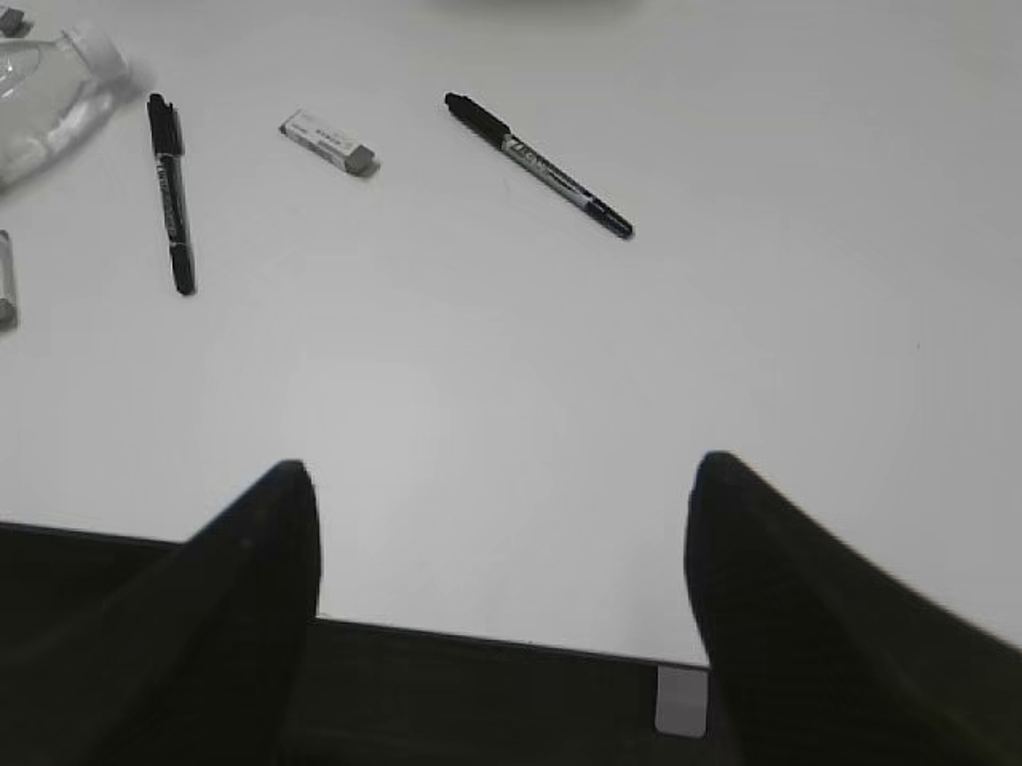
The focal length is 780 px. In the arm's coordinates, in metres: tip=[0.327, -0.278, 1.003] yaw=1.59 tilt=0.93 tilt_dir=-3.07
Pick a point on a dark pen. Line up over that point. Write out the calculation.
Dark pen: pixel (168, 147)
Going straight down, the gripper lands at: (537, 685)
Offset right in the image ≈ -0.199 m
Offset up in the image ≈ 0.284 m
Image right, in the arm's axes = (cos(yaw), sin(yaw)) = (cos(1.59), sin(1.59)) = (-0.019, 1.000)
Image up, in the arm's axes = (-sin(yaw), cos(yaw)) = (-1.000, -0.019)
Move = offset right × image right + offset up × image up = -0.199 × (-0.019, 1.000) + 0.284 × (-1.000, -0.019) = (-0.280, -0.204) m
Goal = tip + move = (0.327, -0.278) + (-0.280, -0.204) = (0.047, -0.482) m
Distance to move = √((-0.280)² + (-0.204)²) = 0.346 m
Lined up before the move (within 0.02 m)? 0.346 ≥ 0.02, so no
